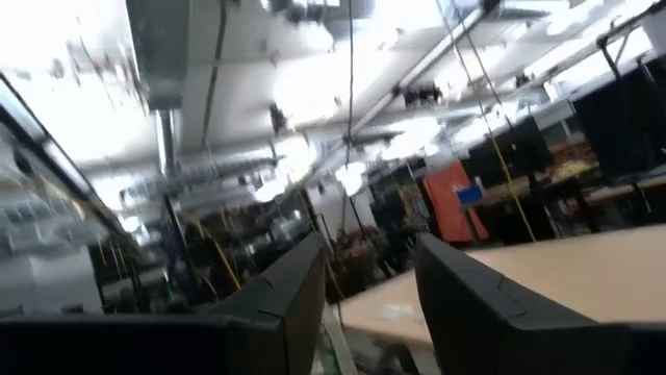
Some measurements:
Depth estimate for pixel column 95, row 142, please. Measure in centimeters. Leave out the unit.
363.3
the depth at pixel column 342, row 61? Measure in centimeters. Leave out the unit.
374.0
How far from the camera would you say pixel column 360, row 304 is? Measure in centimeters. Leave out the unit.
122.9
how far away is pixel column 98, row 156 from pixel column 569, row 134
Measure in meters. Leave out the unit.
4.813
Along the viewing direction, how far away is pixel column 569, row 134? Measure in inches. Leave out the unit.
105.7
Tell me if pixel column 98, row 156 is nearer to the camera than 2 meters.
No.
